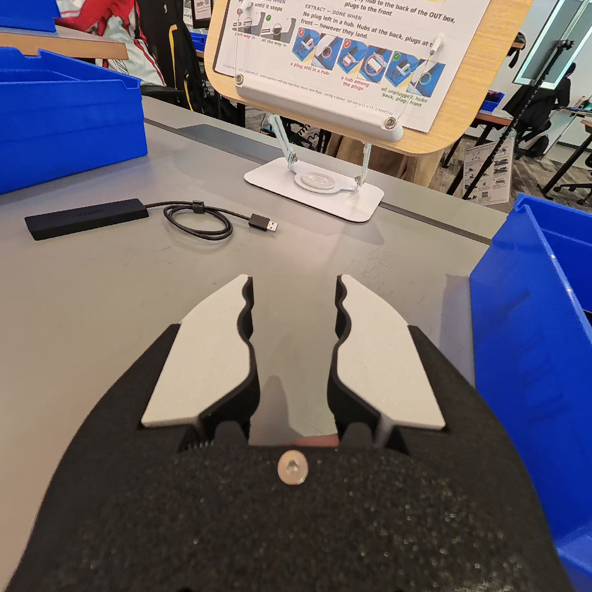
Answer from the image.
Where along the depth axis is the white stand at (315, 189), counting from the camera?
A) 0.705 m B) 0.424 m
B
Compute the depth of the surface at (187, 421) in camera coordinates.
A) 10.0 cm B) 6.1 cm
B
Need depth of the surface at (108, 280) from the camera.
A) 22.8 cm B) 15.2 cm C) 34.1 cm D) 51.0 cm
A
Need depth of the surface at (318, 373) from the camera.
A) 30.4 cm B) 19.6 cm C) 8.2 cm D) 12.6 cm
B
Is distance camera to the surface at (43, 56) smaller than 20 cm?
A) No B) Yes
A
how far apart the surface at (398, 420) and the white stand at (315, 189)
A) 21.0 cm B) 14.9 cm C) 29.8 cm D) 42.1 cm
D
